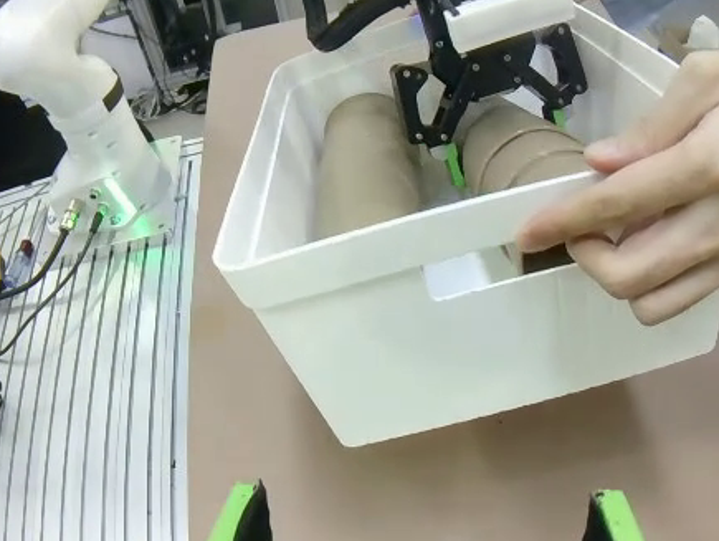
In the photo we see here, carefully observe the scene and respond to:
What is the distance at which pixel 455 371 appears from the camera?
1.022 ft

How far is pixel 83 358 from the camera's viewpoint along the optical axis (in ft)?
2.45

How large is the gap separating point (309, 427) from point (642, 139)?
376mm

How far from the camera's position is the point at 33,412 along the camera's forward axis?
2.301ft

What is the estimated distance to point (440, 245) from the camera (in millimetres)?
257

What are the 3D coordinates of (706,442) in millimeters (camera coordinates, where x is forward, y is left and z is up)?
(429, -300, -144)

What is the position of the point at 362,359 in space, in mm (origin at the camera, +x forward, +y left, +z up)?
(303, -2, -46)

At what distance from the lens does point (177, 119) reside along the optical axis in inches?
97.31

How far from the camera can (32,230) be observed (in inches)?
36.18

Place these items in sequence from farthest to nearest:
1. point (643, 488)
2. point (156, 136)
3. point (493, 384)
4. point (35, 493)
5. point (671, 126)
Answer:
point (156, 136) > point (35, 493) > point (643, 488) > point (493, 384) > point (671, 126)

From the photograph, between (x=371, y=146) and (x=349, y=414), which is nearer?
(x=349, y=414)

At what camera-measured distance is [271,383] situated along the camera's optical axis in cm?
52.7

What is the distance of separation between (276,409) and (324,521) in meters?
0.11

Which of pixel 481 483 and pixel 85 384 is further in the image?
pixel 85 384

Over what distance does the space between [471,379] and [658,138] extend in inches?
6.65

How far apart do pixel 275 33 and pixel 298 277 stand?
0.81 metres

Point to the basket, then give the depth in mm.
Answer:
(402, 349), 299 mm

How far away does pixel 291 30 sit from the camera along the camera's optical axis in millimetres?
946
